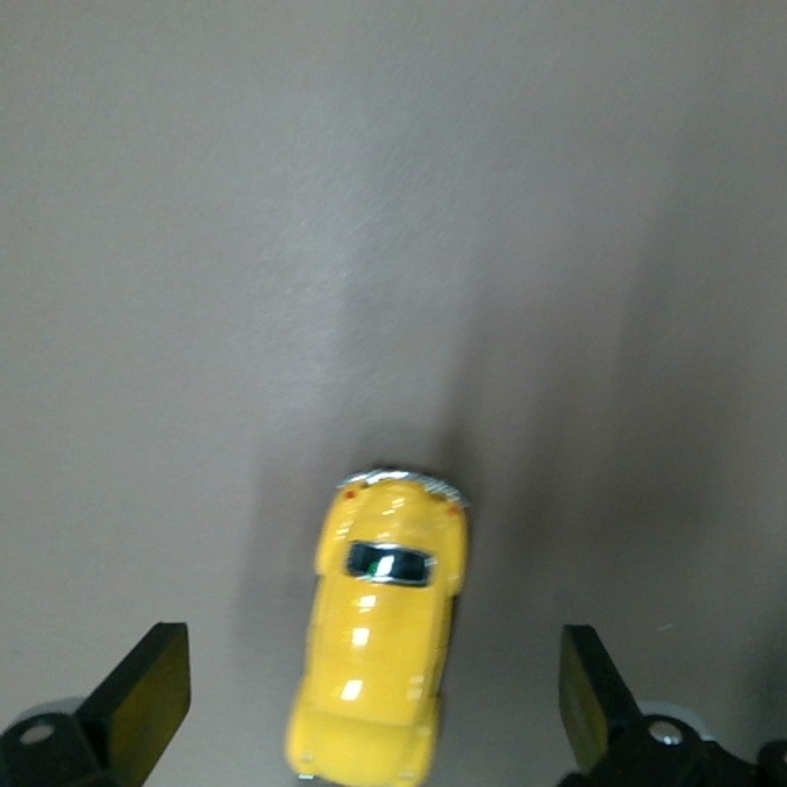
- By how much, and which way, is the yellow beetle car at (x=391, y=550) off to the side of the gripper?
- 0.3 cm right
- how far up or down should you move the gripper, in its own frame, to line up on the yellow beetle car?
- 1.6 cm up
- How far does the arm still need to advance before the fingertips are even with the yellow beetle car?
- 2.5 cm
